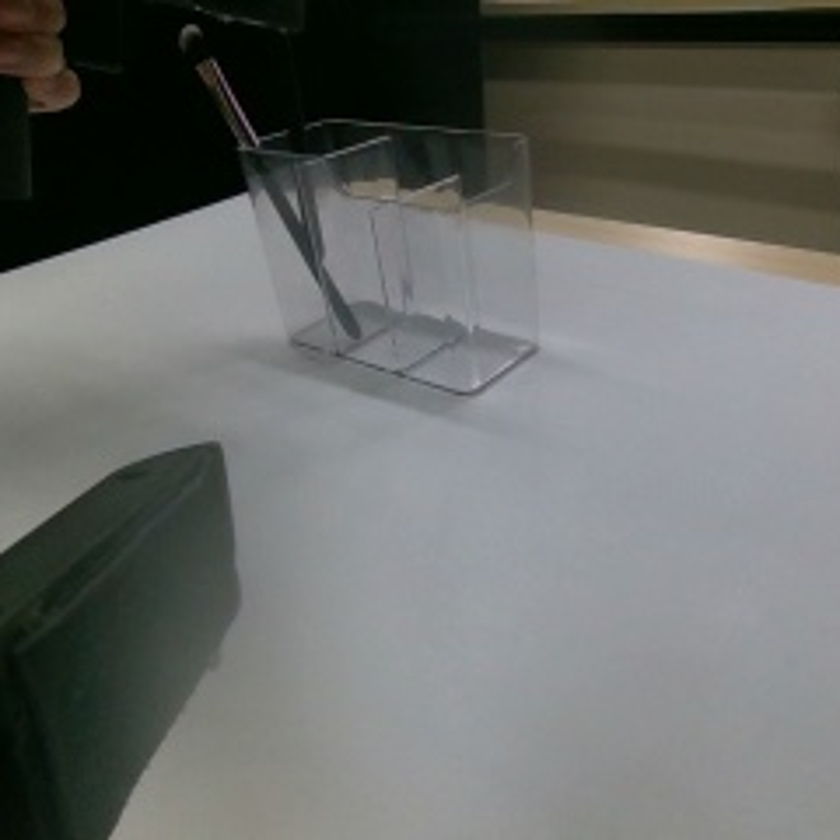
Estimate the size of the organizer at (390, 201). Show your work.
True size ≈ 12.1 cm
Edge pixels: (383, 124), (397, 372)
Size in the image = √((397 − 383)² + (372 − 124)²) = 248 px
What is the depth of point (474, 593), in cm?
23.6
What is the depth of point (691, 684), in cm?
20.2
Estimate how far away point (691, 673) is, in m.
0.205
